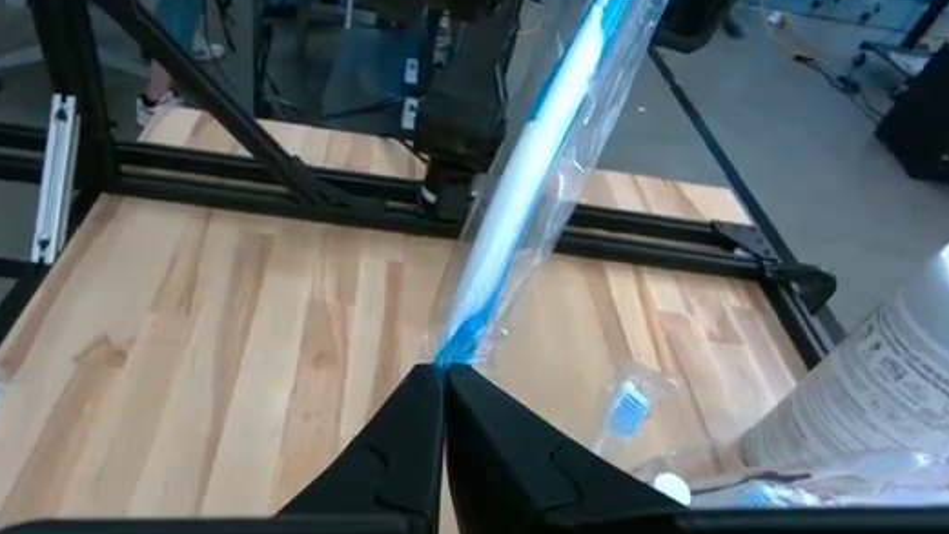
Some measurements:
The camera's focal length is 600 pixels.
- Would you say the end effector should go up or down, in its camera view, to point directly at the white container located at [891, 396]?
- Down
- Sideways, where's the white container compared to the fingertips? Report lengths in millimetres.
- 301 mm to the right
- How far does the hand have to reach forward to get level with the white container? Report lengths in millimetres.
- About 228 mm
